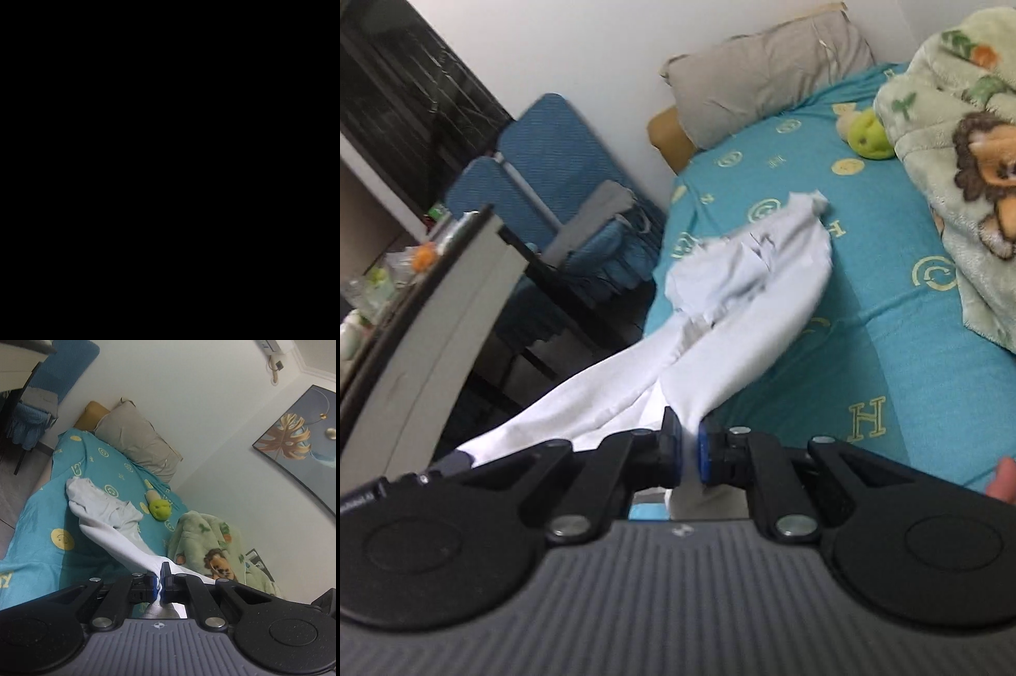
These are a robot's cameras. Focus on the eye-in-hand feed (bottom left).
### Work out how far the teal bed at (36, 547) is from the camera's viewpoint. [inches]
14.3 in.

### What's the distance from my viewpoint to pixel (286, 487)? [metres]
1.104 m.

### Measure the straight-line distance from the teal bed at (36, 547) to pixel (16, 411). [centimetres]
81.8 cm.

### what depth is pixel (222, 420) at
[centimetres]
153.5 cm.

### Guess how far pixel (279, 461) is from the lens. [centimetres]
118.5 cm.

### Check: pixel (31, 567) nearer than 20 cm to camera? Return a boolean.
False

